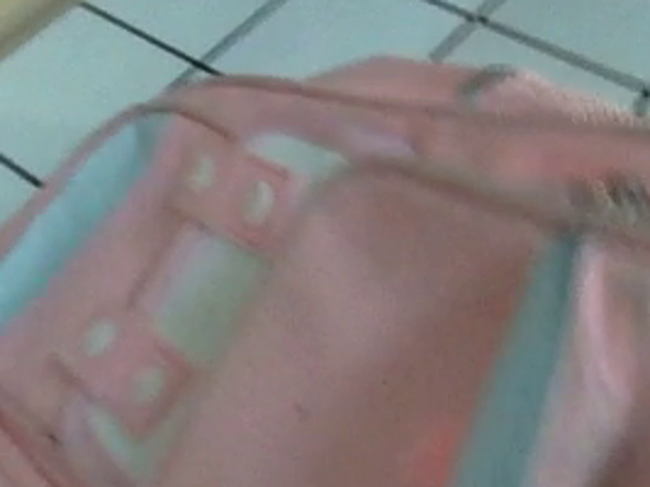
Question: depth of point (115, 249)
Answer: approx. 0.335 metres

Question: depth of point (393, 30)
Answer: approx. 0.491 metres

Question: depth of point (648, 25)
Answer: approx. 0.459 metres

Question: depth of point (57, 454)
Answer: approx. 0.299 metres

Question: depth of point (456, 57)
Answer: approx. 0.470 metres

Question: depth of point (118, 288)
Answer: approx. 0.323 metres

